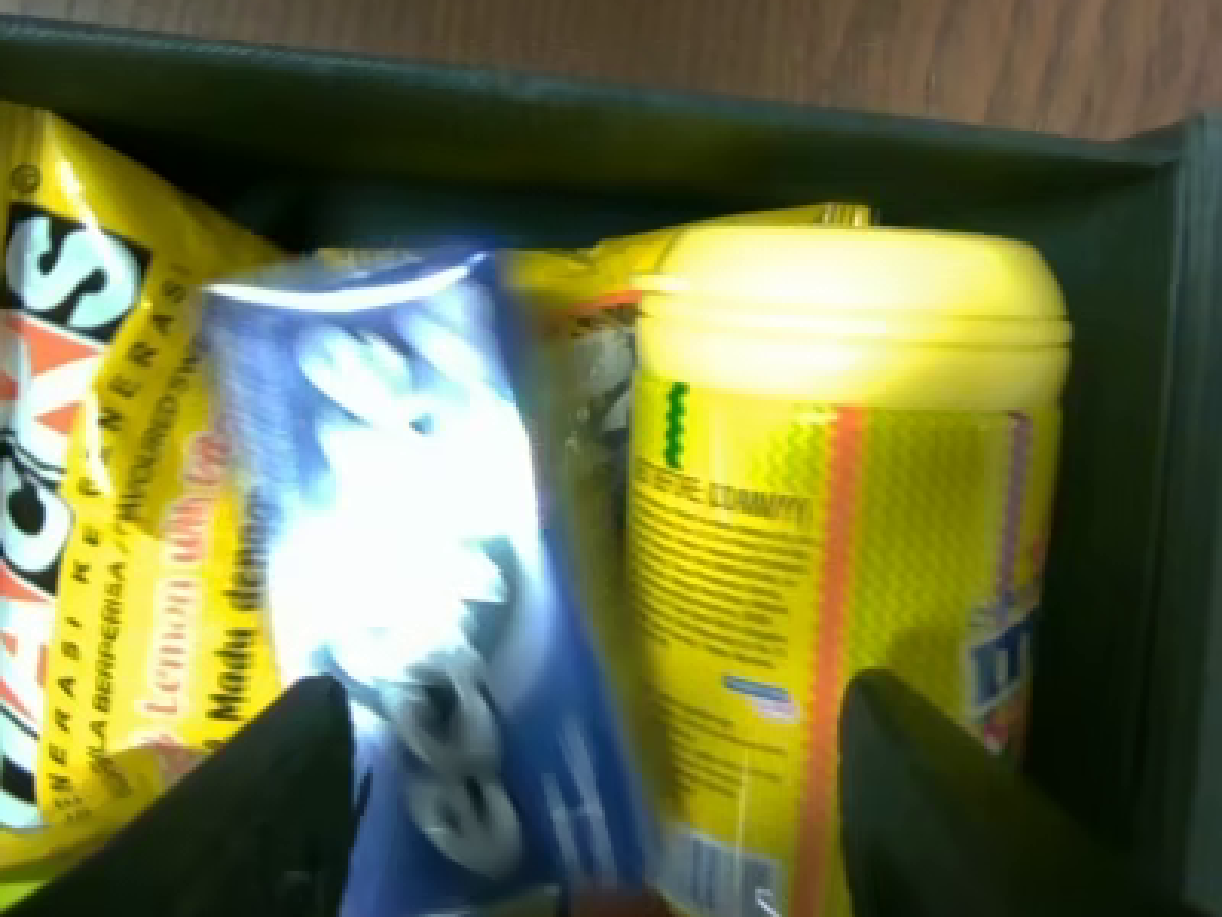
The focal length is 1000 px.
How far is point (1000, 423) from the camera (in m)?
0.108
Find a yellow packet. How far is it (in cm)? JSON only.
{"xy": [13, 618], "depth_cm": 13.4}
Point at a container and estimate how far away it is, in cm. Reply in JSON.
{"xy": [853, 349], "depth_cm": 10.4}
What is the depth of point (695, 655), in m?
0.110
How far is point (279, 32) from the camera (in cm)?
17.5
